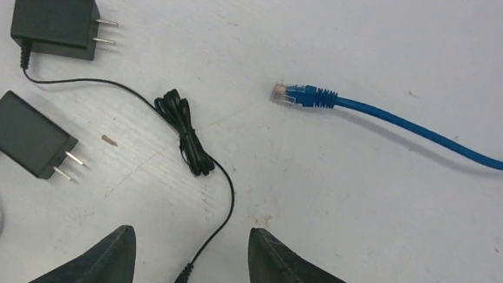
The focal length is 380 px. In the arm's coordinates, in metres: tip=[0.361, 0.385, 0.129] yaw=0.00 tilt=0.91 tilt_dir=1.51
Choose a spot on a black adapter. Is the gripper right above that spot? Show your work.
Black adapter: at (17, 130)
Going straight down, the gripper lands at: (178, 218)
Gap right in the picture ≈ -0.101 m
Gap up in the picture ≈ 0.056 m
Picture right, in the arm's axes = (cos(yaw), sin(yaw)) = (cos(0.00), sin(0.00)) = (1.000, 0.000)
Picture up, in the arm's axes = (-sin(yaw), cos(yaw)) = (0.000, 1.000)
Move = gap right × picture right + gap up × picture up = -0.101 × (1.000, 0.000) + 0.056 × (0.000, 1.000) = (-0.101, 0.056) m
Target = tip + move = (0.361, 0.385) + (-0.101, 0.056) = (0.260, 0.441) m
Length of the move = √((-0.101)² + 0.056²) = 0.115 m
Lined up (within 0.02 m)? 0.115 ≥ 0.02, so no
